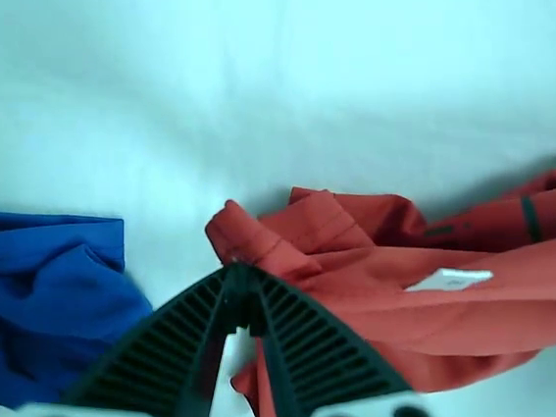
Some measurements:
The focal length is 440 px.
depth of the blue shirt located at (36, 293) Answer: 7.1in.
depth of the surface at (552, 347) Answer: 8.7in.
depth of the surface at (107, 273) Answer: 7.5in.
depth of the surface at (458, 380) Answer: 8.2in.
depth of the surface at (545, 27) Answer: 6.7in.
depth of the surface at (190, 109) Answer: 7.1in.
